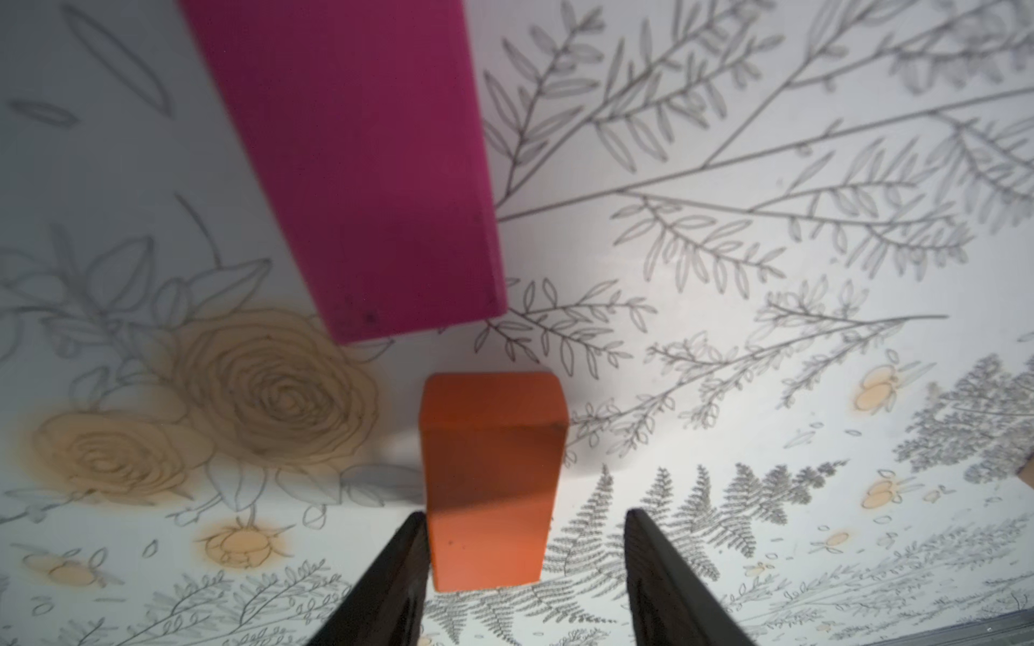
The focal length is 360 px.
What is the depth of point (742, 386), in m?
0.094
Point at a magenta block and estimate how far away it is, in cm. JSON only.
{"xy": [358, 167], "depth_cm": 4.7}
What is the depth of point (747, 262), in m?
0.076
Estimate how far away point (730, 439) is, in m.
0.104
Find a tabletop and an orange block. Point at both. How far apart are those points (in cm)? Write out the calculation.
Tabletop: at (783, 392), depth: about 9.7 cm
Orange block: at (493, 481), depth: about 8.1 cm
Offset across the image: about 7.8 cm
Depth offset = 9.7 - 8.1 = 1.6 cm
Total distance = sqrt(offset across the image^2 + depth offset^2) = sqrt(7.8^2 + 1.6^2) = 8.0 cm
